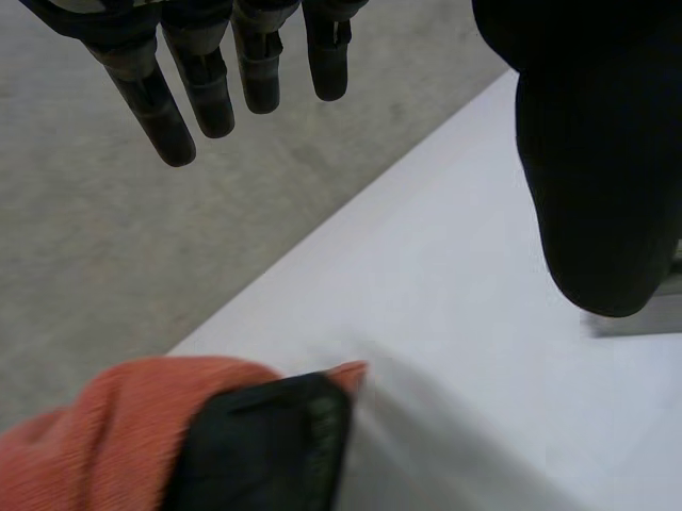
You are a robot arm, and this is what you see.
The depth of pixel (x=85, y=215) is 0.54 metres.
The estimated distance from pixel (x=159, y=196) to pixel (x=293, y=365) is 0.33 metres.
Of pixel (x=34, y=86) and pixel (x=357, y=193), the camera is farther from pixel (x=357, y=193).
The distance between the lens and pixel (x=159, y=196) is 0.57 metres.
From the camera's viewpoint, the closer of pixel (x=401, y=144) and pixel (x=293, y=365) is pixel (x=293, y=365).
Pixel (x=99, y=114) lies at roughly 0.53 metres from the camera.
